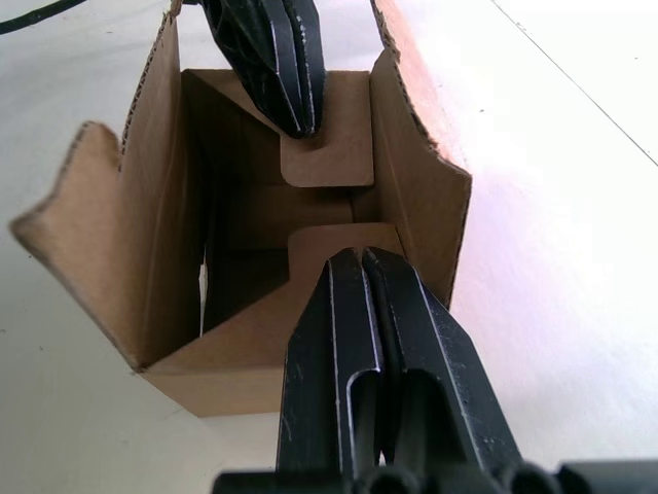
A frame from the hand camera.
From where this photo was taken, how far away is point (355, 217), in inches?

approximately 6.3 inches

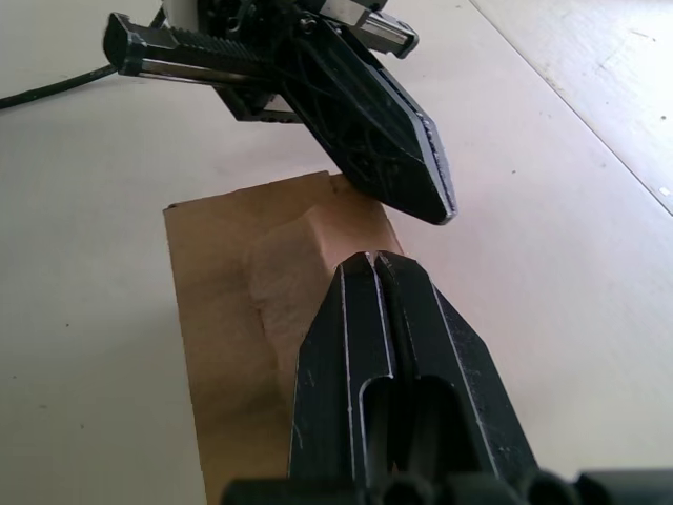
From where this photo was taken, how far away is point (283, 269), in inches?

approximately 4.6 inches

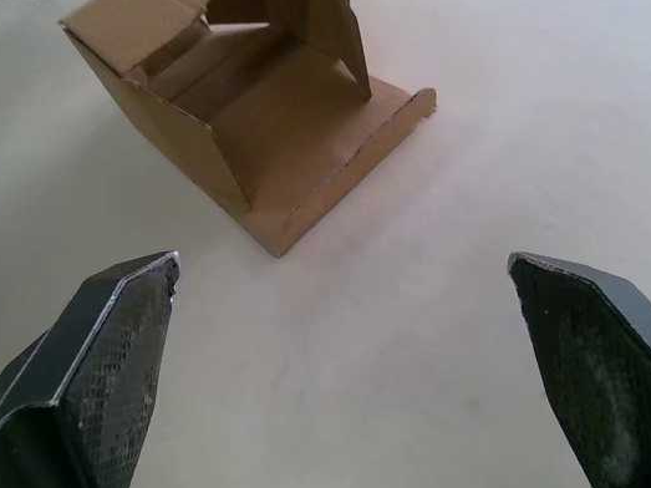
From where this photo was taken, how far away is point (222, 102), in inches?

approximately 10.6 inches

